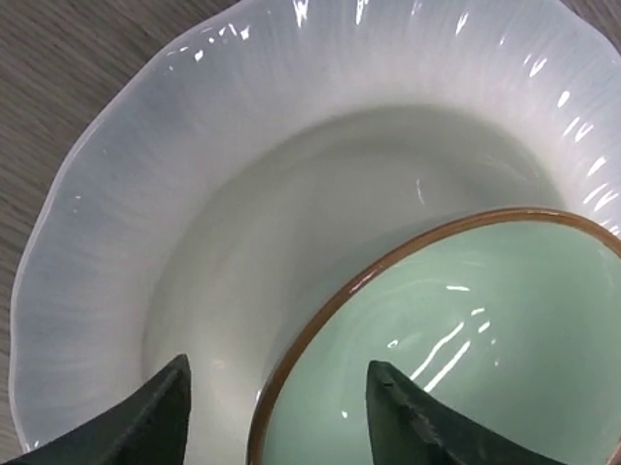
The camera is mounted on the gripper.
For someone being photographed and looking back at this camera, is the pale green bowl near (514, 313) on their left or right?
left
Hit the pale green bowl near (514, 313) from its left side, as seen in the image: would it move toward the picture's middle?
no
